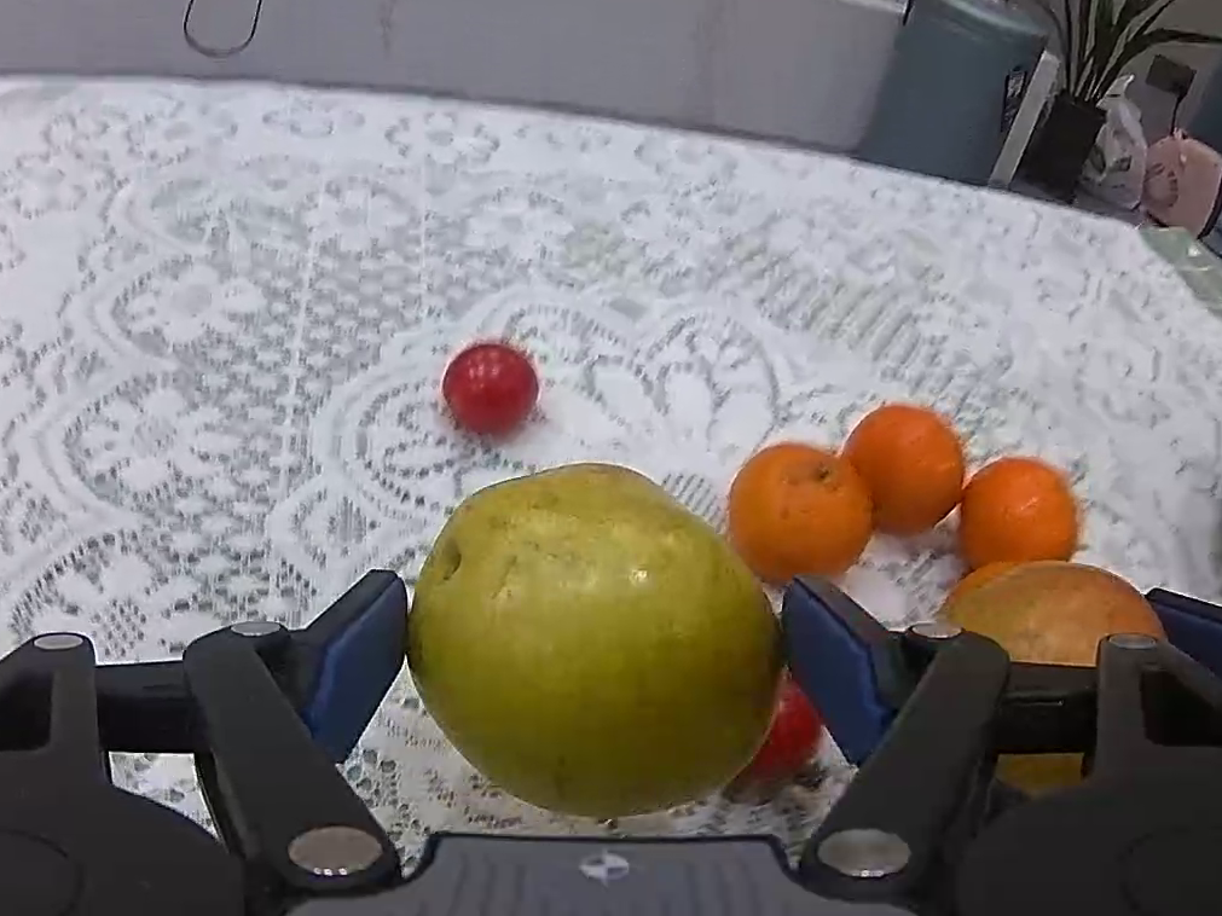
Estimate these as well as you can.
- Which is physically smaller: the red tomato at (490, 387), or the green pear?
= red tomato
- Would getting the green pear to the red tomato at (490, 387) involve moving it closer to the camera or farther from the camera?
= farther
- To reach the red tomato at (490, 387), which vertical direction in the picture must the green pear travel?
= up
